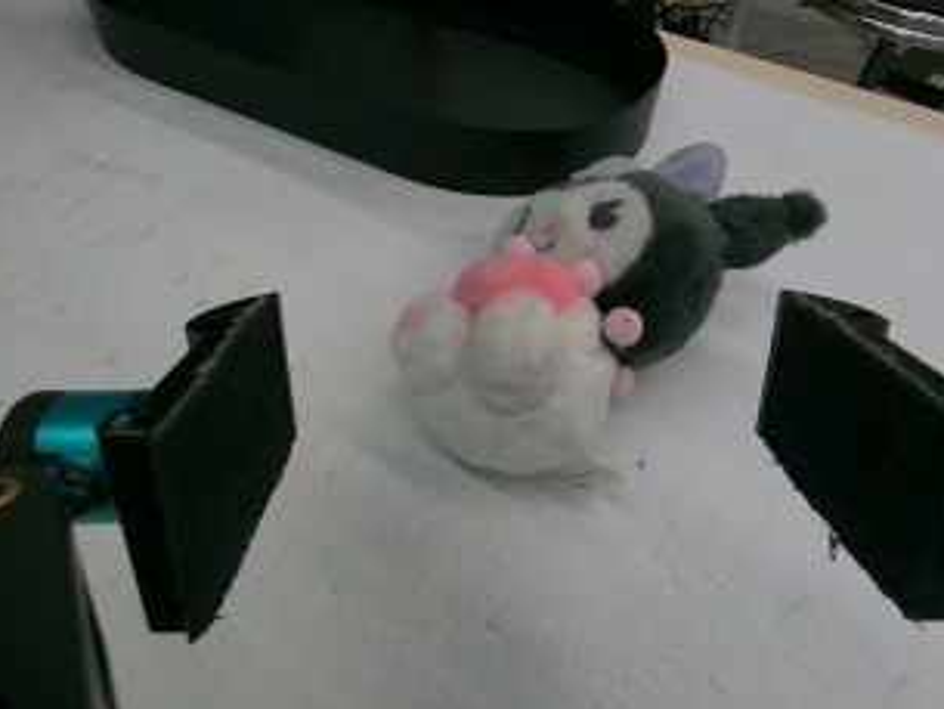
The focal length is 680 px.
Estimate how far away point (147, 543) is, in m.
0.07
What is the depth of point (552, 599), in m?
0.16
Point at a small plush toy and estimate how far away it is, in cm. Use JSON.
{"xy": [499, 342], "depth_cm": 14.8}
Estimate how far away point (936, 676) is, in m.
0.16
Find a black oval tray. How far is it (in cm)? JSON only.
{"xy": [481, 97], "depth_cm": 32.0}
